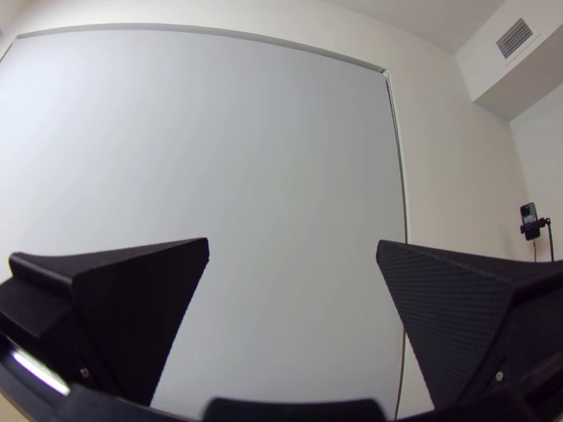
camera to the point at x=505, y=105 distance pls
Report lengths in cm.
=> 89.9 centimeters.
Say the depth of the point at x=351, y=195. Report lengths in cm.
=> 74.9 centimeters.
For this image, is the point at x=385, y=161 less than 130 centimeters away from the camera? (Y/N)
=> Y.
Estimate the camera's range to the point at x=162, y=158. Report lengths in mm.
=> 652 millimeters.
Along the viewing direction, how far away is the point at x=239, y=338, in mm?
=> 607 millimeters.
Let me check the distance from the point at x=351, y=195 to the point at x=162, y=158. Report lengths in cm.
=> 53.3 centimeters.
